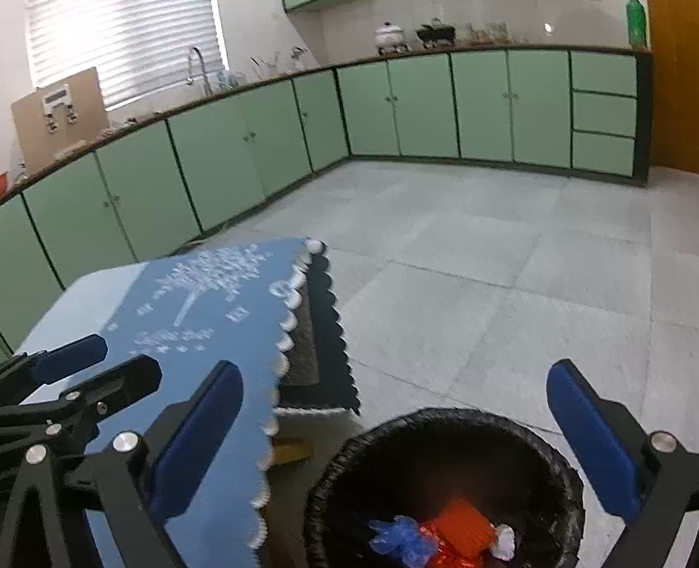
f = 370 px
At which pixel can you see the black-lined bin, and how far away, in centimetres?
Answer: (567, 472), 36 cm
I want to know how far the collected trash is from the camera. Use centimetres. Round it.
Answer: About 49 cm from the camera.
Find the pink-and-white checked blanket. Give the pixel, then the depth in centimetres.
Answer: I can't tell, because I don't see any pink-and-white checked blanket.
